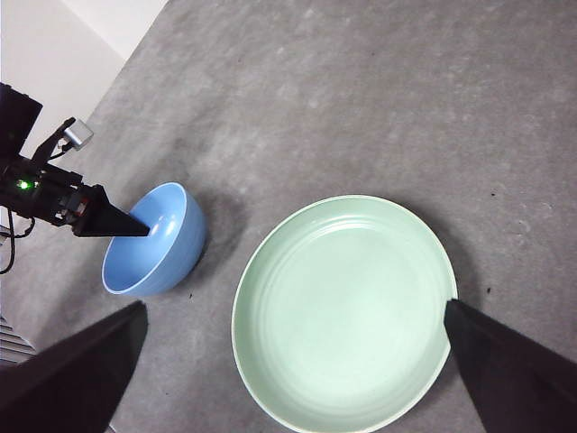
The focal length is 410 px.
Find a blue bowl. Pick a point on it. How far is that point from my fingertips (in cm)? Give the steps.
Where the fingertips would meet: pixel (298, 313), depth ≈ 12.3 cm
Blue bowl: pixel (141, 265), depth ≈ 48.5 cm
Forward = object depth − fingertip depth = 48.5 − 12.3 = 36.2 cm
Right of the fingertips ≈ -18.5 cm
Down from the fingertips ≈ 3.0 cm
Total distance = √(forward² + right² + down²) = √(36.2² + (-18.5)² + 3.0²) = 40.8 cm
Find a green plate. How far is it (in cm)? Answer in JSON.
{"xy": [341, 343], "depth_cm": 34.0}
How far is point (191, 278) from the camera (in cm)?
46.6
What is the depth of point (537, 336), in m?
0.280
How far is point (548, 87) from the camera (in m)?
0.362
